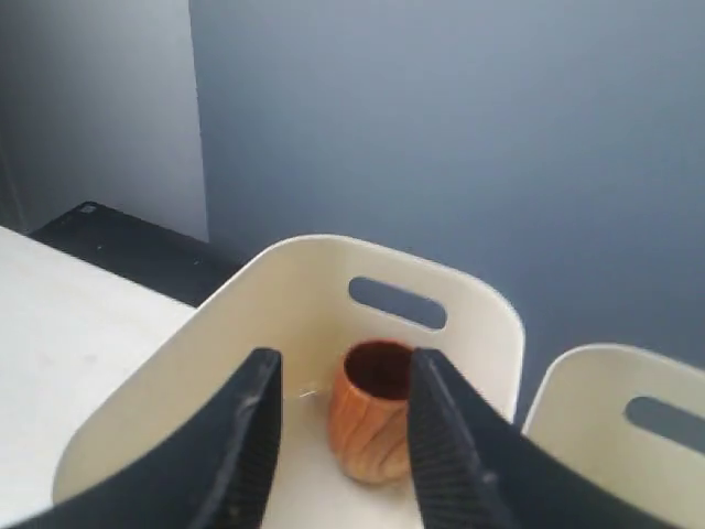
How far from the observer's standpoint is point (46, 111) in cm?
107.9

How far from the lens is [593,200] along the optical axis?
0.62 metres

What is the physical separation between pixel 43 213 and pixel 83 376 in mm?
960

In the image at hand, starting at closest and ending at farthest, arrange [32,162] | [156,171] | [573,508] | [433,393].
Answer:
[573,508], [433,393], [156,171], [32,162]

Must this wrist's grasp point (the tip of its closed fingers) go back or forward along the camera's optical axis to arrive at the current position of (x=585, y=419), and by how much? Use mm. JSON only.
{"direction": "forward", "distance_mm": 220}

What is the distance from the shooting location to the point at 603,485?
361 millimetres

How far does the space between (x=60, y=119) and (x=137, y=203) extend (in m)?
0.22

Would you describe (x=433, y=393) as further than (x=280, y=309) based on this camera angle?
No

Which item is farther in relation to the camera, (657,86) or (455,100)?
(455,100)

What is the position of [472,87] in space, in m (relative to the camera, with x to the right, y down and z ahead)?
(0.141, -0.178, 0.631)

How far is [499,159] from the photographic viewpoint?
65.3cm

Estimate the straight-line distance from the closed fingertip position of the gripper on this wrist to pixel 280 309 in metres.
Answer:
0.27

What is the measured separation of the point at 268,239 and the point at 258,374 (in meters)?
0.82

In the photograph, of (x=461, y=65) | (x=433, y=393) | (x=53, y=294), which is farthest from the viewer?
(x=461, y=65)

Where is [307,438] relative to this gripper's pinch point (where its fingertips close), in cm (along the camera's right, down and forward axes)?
(-3.2, 11.8, 29.5)

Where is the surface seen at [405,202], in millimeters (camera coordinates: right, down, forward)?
(76, -54, 743)

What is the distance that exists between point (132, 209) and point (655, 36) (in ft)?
3.01

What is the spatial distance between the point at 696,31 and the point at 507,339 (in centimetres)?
38.2

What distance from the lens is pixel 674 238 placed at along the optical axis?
0.60m

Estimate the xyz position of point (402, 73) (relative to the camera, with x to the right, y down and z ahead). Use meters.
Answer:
(0.063, -0.205, 0.664)

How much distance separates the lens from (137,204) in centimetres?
106.1

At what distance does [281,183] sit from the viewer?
839mm

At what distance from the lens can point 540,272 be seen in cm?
69.1

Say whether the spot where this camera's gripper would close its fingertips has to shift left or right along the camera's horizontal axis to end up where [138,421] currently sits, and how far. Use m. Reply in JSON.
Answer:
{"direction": "left", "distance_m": 0.106}

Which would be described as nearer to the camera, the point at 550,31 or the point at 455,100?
the point at 550,31

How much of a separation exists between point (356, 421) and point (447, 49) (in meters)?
0.45

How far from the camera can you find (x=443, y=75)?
0.64 meters
